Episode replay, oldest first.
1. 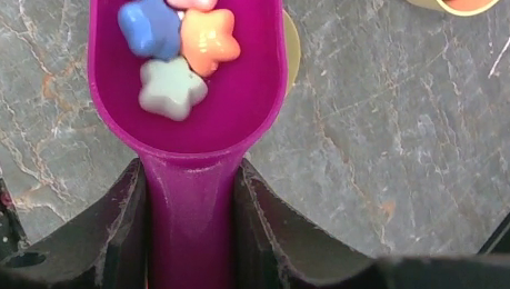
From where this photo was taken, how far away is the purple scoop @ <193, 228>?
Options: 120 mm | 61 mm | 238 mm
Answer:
120 mm
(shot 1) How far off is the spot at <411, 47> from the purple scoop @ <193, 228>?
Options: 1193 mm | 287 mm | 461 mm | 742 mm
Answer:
287 mm
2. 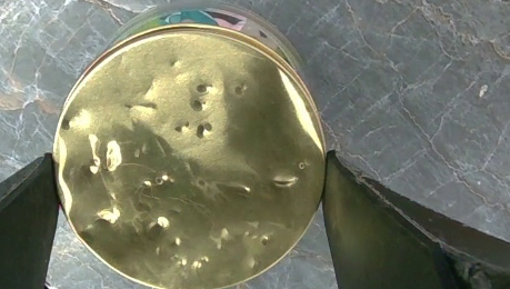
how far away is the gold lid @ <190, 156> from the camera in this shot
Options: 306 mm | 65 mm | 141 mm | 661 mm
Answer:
141 mm
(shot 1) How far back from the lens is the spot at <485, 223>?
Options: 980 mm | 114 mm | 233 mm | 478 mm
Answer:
478 mm
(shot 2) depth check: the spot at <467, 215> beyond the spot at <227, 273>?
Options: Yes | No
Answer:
Yes
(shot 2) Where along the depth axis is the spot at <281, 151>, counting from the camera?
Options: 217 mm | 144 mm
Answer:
144 mm
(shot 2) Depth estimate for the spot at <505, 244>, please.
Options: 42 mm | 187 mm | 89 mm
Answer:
89 mm
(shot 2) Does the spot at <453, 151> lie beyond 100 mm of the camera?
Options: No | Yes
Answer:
Yes
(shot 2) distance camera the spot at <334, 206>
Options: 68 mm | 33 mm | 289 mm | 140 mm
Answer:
140 mm
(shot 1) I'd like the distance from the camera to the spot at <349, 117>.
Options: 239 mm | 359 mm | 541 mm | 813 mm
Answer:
359 mm
